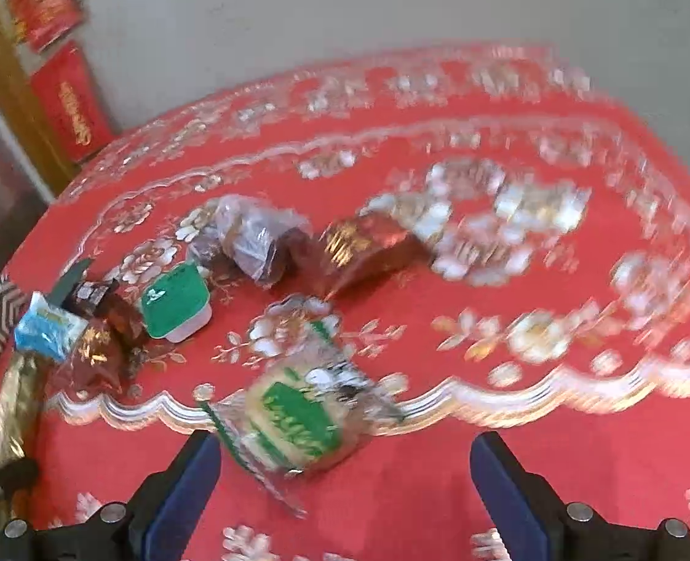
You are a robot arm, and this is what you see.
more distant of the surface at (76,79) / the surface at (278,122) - the surface at (76,79)
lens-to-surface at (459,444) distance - 138 millimeters
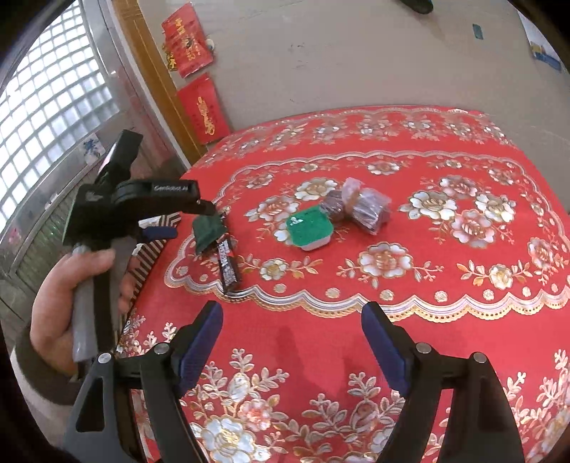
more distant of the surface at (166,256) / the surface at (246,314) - the surface at (166,256)
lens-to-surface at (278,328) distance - 181 millimeters
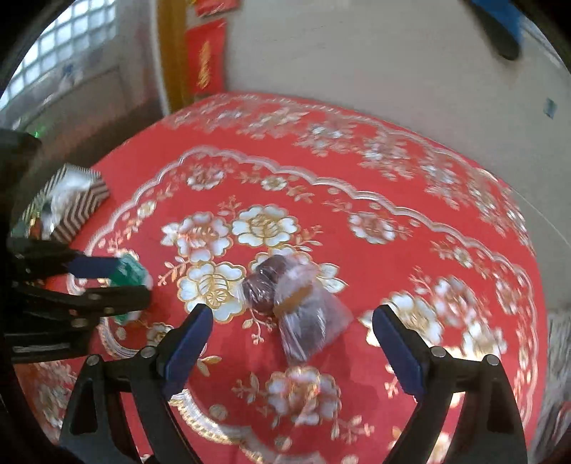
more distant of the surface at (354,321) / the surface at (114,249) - the surface at (114,249)
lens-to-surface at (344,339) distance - 147 millimeters
